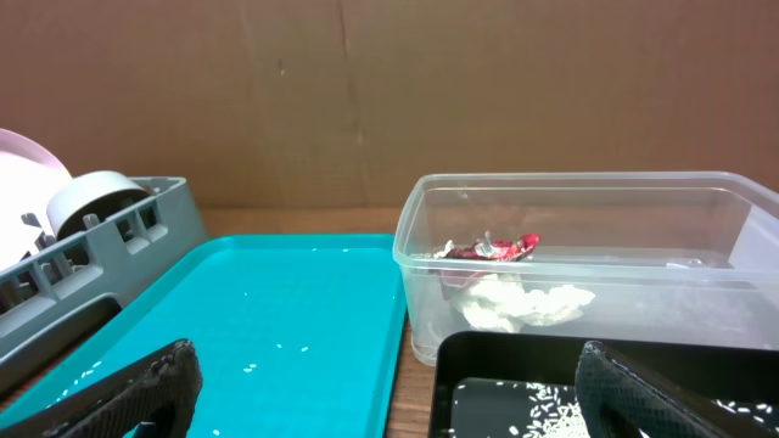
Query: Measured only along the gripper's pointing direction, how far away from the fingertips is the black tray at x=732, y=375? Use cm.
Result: 13.2 centimeters forward.
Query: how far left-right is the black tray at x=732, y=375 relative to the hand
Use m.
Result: 0.240 meters right, approximately.
